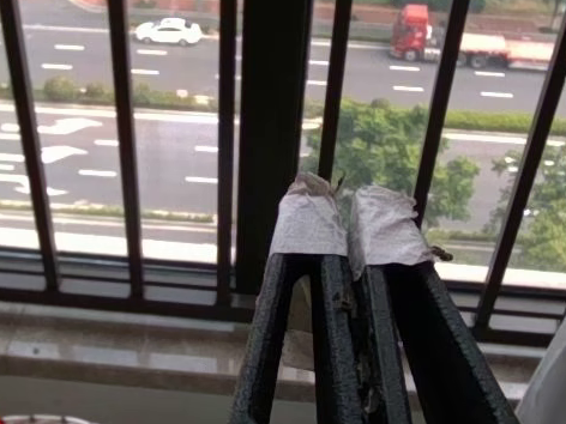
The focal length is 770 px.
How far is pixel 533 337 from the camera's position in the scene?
3.749 feet

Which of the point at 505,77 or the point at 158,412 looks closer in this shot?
the point at 505,77

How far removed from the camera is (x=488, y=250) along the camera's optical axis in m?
1.128

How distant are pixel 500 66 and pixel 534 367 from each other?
45.7 cm

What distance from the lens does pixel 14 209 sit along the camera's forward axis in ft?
3.674

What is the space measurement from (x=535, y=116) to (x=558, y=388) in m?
0.409

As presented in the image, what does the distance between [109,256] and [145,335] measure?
0.432 feet

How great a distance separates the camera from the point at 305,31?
91.6 centimetres

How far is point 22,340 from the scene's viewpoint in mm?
1134

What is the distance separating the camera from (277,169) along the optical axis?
1.040 m

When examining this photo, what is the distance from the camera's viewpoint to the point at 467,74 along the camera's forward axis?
3.098ft

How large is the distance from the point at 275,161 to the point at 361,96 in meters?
0.147

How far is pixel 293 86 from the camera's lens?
3.161 feet

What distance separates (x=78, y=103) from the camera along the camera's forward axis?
0.997m

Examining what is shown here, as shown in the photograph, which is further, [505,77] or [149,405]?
[149,405]

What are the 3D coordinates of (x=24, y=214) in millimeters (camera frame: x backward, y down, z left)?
(-1125, 5, 377)

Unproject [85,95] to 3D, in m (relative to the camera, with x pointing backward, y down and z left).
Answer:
(-0.988, -0.148, 0.252)

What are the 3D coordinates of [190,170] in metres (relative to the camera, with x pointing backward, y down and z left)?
(-1.076, -0.057, 0.130)

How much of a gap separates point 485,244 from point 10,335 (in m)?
0.710

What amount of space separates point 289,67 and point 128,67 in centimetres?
19.4
